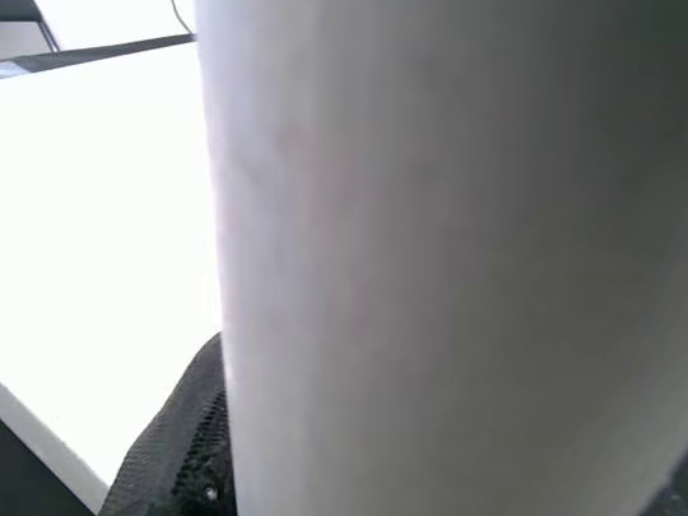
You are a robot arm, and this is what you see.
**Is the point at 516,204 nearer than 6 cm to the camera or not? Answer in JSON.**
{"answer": true}

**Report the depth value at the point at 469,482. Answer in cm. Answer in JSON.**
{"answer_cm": 5.6}

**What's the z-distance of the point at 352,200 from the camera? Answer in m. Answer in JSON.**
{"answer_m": 0.045}

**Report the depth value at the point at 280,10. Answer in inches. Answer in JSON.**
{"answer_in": 1.7}

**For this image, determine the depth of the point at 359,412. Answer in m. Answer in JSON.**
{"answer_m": 0.054}

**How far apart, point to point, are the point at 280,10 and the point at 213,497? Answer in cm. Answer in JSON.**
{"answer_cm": 5.4}

